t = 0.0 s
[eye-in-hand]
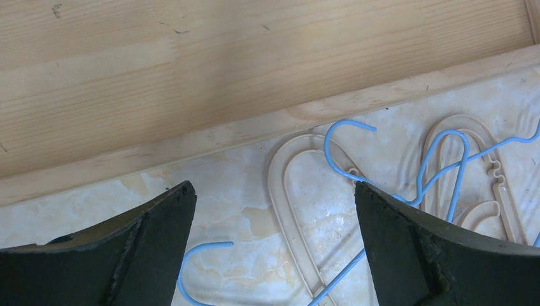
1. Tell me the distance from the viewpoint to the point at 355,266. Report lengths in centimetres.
25 cm
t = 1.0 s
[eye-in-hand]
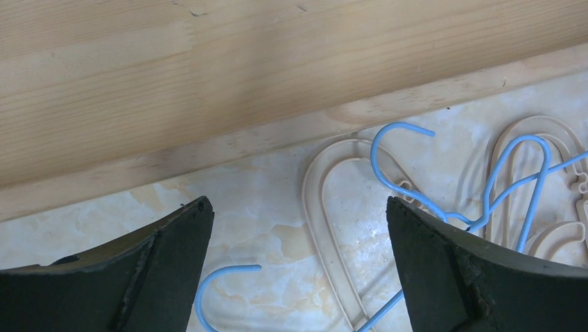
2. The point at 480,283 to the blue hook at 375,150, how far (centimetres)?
14 cm
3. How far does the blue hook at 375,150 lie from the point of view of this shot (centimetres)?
21 cm
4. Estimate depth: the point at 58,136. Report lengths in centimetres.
20 cm
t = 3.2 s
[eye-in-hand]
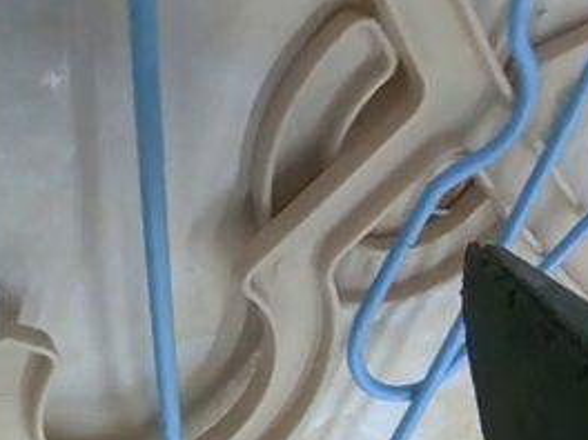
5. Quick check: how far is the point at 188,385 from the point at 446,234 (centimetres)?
7 cm
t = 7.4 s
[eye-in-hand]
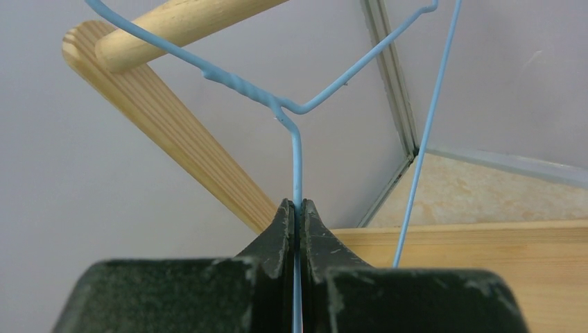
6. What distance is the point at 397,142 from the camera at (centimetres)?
77 cm
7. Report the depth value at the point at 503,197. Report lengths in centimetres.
60 cm
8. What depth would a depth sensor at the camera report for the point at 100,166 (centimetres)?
35 cm
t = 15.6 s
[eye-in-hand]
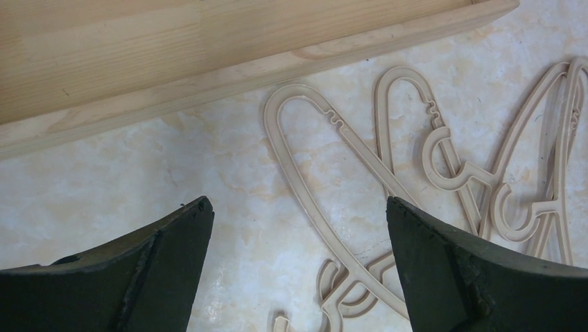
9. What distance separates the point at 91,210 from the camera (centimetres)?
28 cm
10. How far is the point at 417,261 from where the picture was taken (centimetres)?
11 cm
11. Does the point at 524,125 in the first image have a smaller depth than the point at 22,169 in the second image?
no
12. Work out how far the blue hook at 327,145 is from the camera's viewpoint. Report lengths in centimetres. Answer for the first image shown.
23 cm
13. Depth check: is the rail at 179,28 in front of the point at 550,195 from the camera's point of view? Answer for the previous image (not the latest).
yes
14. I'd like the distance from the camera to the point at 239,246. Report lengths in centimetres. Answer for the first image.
23 cm
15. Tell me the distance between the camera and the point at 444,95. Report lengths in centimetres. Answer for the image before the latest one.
64 cm
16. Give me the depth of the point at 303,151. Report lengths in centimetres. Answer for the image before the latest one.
56 cm
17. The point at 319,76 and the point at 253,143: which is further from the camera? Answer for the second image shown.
the point at 319,76
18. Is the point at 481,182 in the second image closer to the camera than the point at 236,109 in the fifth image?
yes
